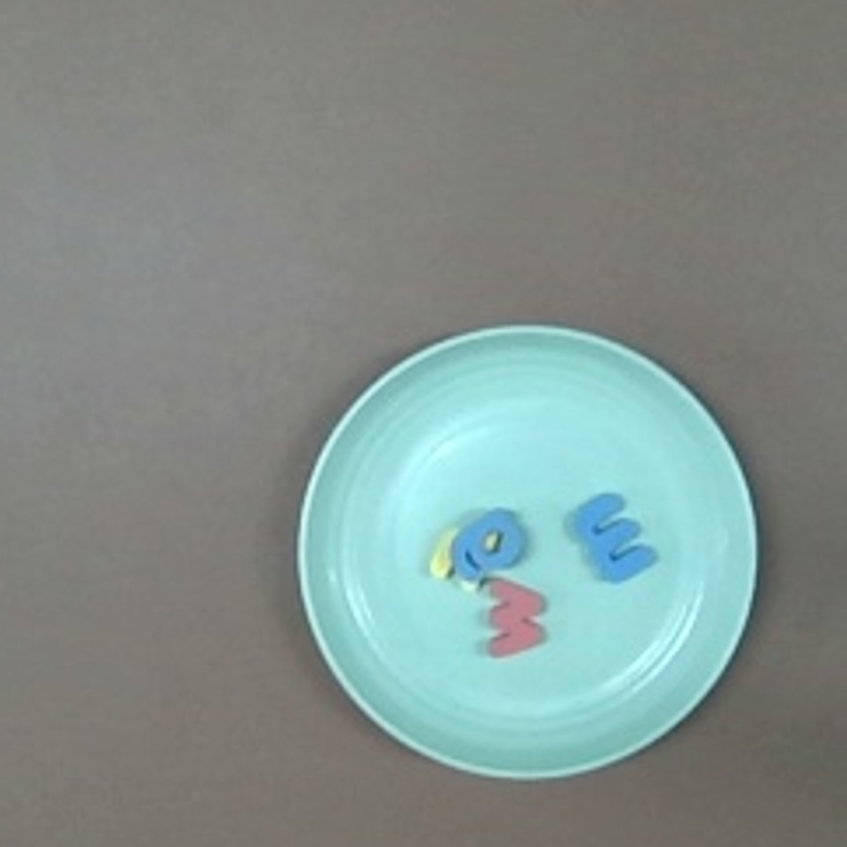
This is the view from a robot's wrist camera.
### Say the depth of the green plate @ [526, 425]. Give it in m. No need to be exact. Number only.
0.61

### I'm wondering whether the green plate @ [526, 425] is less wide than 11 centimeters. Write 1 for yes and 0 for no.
0

